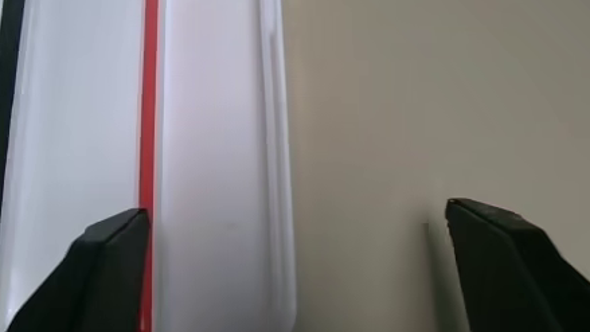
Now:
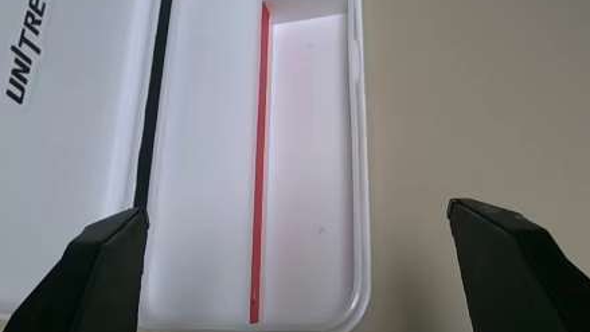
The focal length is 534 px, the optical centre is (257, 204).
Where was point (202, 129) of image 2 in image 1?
[74, 96]
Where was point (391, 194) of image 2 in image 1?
[319, 175]
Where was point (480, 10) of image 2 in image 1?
out of view
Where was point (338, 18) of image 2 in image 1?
out of view
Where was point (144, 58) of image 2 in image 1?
out of view
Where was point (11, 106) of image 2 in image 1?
out of view
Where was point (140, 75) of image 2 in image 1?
out of view
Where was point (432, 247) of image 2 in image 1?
[370, 242]
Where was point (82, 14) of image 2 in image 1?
out of view
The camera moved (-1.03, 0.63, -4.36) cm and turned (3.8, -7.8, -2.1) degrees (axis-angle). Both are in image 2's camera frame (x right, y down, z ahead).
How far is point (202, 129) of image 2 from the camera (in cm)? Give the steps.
In image 1: (74, 96)
Lens distortion: small
Without the rotation = (74, 96) rotated by (-3.8, 7.8, 2.1) degrees = (157, 131)
Disparity in x = 157 − 202 = -45 px
Pixels from centre = 157 − 257 = -100 px
Depth = (focal length × move right − pixels from centre × move ahead) ÷ disparity = (534 × (-1.03) − (-100) × (-4.36)) ÷ (-45) = (-550.02 − 436) ÷ (-45) = -986.02 ÷ (-45) = 21.9 cm
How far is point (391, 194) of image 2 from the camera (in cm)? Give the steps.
In image 1: (319, 175)
Lens distortion: small
Without the rotation = (319, 175) rotated by (-3.8, 7.8, 2.1) degrees = (395, 214)
Disparity in y = 214 − 194 = 20 px
Pixels from centre = 214 − 204 = 10 px
Depth = (focal length × move down − pixels from centre × move ahead) ÷ disparity = (534 × 0.63 − 10 × (-4.36)) ÷ 20 = (336.42 − (-43.6)) ÷ 20 = 380.02 ÷ 20 = 19.0 cm
